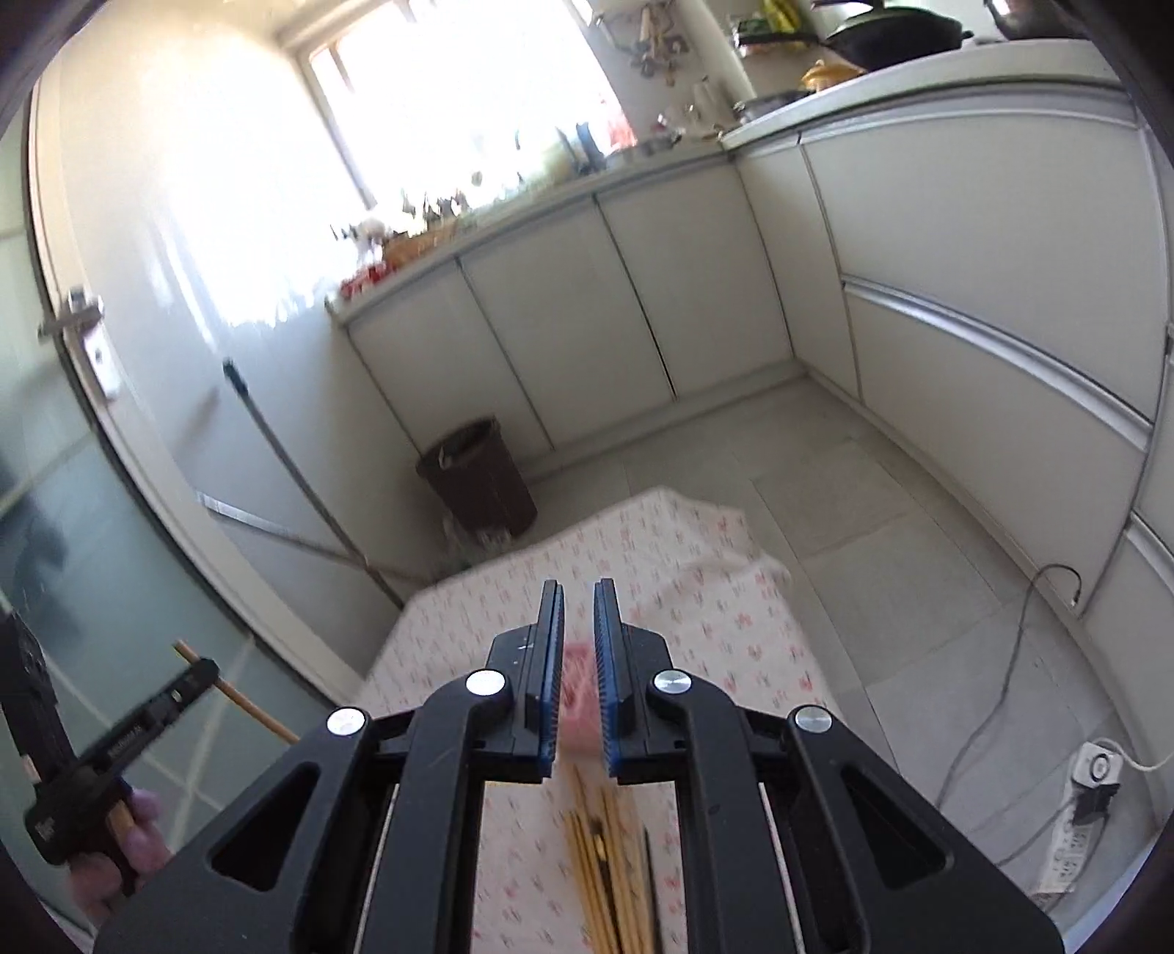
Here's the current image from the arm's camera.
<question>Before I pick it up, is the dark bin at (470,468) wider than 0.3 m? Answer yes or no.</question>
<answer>No</answer>
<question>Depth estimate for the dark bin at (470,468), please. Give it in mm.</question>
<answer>1097 mm</answer>
